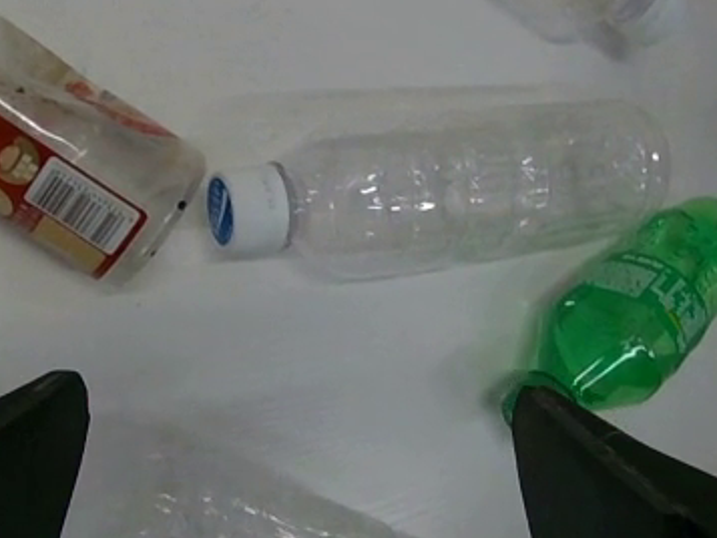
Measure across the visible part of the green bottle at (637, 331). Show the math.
Actual span ≈ 5.9 cm
Edges: (579, 278), (677, 368)
Apparent span = √((677 - 579)² + (368 - 278)²) = 133 px
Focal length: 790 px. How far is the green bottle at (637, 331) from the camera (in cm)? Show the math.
Distance from the camera = focal length · actual span / apparent span = 790 · 5.9 / 133 = 35.0 cm
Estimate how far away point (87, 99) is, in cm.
24.9
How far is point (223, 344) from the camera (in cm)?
30.9
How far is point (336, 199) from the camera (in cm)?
29.2
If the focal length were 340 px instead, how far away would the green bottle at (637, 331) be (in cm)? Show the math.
Distance from the camera = focal length · actual span / apparent span = 340 · 5.9 / 133 = 15.1 cm
